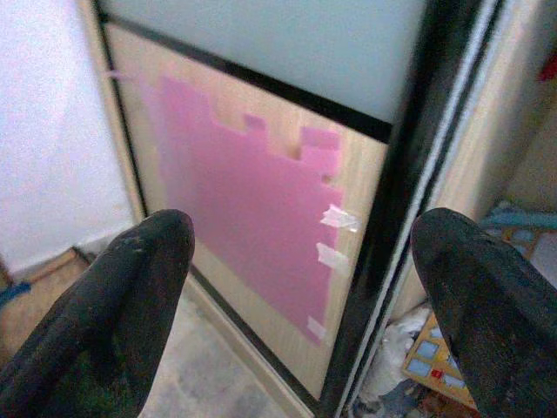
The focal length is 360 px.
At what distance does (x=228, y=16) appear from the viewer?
1.524ft

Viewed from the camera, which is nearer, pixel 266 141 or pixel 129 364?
pixel 129 364

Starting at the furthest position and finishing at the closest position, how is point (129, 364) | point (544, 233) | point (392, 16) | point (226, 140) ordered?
1. point (544, 233)
2. point (226, 140)
3. point (392, 16)
4. point (129, 364)

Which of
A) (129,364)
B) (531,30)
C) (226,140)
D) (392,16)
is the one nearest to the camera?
(129,364)

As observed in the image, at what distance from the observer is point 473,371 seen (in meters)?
0.07

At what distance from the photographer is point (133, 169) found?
3.221ft

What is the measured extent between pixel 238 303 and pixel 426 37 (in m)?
0.68

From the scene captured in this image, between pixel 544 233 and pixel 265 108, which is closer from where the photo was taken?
pixel 265 108

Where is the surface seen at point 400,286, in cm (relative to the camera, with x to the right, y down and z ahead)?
(16.2, 10.7, 48.5)

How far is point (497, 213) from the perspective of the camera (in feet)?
2.45

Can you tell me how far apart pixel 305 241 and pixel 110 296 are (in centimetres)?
45.9

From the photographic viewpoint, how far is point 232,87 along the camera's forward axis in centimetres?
49.7

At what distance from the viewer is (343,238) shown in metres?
0.45

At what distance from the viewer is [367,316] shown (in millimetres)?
486

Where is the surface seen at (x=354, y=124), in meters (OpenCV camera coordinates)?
(0.077, -0.089, 0.376)

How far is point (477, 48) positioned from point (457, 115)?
6.0 cm

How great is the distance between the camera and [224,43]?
49.2cm

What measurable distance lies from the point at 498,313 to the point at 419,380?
58.0 centimetres

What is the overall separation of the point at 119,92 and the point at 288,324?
66.3 cm

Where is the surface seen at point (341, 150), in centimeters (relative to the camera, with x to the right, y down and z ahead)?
(6.7, -6.5, 39.7)

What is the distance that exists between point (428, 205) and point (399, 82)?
14.0 centimetres

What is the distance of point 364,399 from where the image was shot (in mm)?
665

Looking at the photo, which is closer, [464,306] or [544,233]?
[464,306]
